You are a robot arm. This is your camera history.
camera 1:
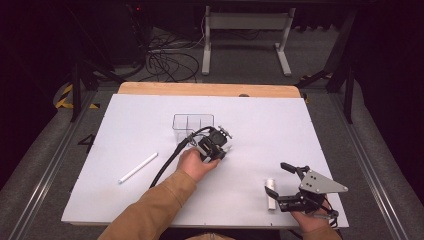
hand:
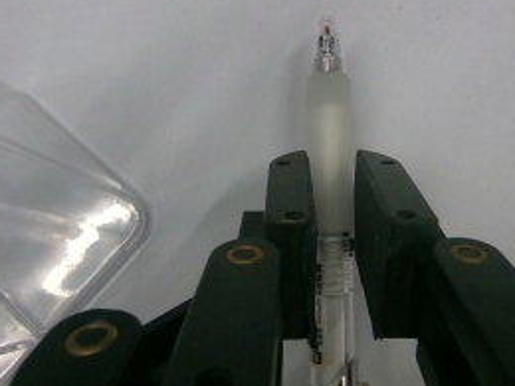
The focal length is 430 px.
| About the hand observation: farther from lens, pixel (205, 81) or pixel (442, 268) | pixel (205, 81) |
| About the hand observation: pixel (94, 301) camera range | 117 millimetres |
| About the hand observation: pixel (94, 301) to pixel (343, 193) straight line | 71 millimetres |
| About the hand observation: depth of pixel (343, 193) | 97 millimetres |
